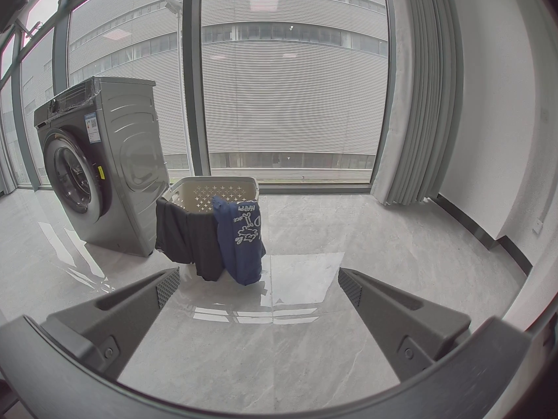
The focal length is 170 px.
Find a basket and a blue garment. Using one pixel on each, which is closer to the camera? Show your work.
Basket: at (193, 193), depth ~ 82.9 cm
Blue garment: at (242, 248), depth ~ 57.0 cm
Comparison: 57.0 < 82.9
Answer: blue garment
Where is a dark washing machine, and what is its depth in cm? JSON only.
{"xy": [115, 114], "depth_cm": 52.1}
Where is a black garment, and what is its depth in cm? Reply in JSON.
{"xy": [185, 235], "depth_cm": 59.5}
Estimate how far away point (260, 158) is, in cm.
133.3
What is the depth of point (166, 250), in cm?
61.0
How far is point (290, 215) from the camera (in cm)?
109.3
